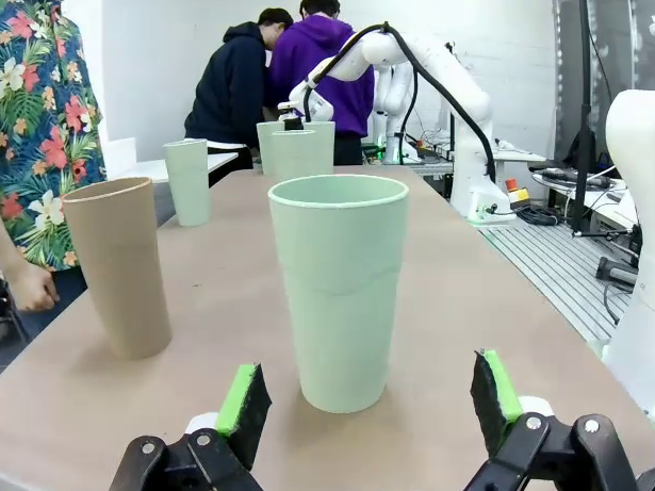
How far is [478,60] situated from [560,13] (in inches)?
48.92

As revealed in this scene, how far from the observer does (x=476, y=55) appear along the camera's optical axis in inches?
135.26

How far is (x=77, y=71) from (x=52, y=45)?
0.105 meters

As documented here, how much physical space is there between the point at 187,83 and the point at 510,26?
3.275 metres

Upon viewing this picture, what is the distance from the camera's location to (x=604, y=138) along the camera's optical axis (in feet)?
9.429

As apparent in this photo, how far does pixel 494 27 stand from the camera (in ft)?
10.838

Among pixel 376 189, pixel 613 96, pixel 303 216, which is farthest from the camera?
pixel 613 96

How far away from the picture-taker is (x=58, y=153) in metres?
0.613

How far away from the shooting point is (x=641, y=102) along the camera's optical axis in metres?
0.310

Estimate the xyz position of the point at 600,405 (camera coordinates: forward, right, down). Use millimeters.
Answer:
(239, 222, 129)

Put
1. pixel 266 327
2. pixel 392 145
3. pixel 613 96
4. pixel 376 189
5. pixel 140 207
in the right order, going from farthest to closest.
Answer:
pixel 613 96 > pixel 392 145 > pixel 266 327 > pixel 140 207 > pixel 376 189

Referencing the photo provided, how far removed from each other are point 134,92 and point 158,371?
7.754ft

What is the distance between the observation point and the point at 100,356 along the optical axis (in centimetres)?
33.3

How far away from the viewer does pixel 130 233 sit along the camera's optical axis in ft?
0.964

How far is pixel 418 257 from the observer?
1.789 feet

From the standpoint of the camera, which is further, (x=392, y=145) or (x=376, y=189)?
(x=392, y=145)

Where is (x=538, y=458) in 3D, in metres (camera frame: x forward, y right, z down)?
(0.079, 0.055, 0.055)

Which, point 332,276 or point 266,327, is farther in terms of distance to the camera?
point 266,327

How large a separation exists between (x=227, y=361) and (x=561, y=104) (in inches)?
175.29

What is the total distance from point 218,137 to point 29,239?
1330mm

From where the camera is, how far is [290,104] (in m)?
1.289

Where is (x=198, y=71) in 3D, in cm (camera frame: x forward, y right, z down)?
(329.0, -122.5, -165.4)

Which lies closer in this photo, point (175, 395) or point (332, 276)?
point (332, 276)
